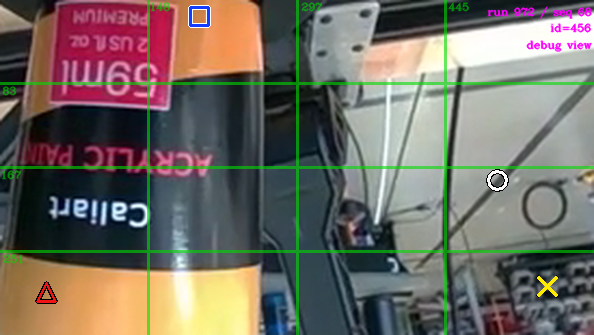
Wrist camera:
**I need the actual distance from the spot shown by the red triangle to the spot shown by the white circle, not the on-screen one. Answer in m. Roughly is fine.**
roughly 4.2 m

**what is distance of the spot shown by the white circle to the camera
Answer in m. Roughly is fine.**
roughly 4.1 m

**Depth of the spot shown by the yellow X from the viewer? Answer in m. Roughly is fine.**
roughly 5.1 m

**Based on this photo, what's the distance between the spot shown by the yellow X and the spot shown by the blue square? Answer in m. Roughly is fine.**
roughly 5.4 m

